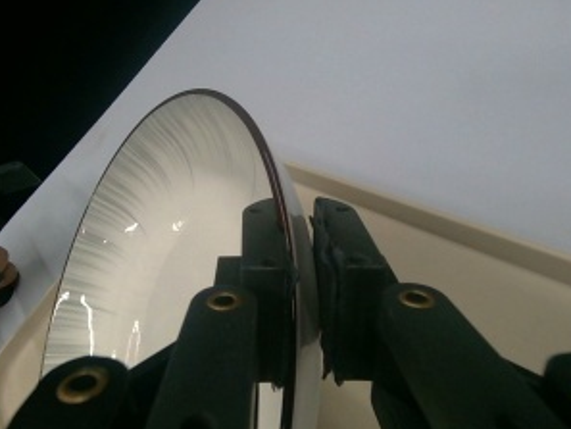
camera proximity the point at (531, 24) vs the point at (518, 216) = The point at (518, 216)
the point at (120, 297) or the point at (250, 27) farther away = The point at (250, 27)
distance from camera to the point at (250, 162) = 0.154 meters
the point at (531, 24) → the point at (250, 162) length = 0.212 meters
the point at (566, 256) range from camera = 0.170 meters
